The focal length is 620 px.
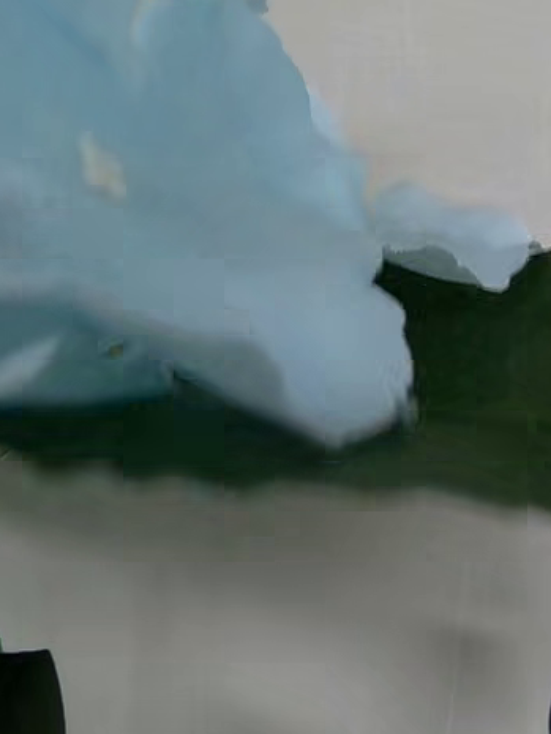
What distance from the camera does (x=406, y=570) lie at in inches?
5.05

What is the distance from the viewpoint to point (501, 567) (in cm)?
12.3

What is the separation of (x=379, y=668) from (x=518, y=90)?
0.410ft

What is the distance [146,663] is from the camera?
14.5cm

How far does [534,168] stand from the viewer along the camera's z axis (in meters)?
0.12

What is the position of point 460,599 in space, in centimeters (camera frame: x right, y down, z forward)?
(3.7, 4.7, 12.5)

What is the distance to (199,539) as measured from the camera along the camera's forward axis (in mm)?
143

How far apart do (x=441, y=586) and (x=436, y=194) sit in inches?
3.25

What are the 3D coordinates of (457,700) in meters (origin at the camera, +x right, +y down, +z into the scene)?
(0.037, 0.067, 0.124)

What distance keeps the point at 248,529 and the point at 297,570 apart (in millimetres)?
14

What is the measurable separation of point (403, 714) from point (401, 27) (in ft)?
0.48

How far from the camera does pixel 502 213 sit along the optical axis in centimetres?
12.8

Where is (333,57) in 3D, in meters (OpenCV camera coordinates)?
(0.014, -0.072, 0.142)

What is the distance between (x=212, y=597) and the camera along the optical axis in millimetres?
141

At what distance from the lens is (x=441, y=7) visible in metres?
0.14

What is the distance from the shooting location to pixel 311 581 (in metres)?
0.13

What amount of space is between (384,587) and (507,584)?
0.03 m
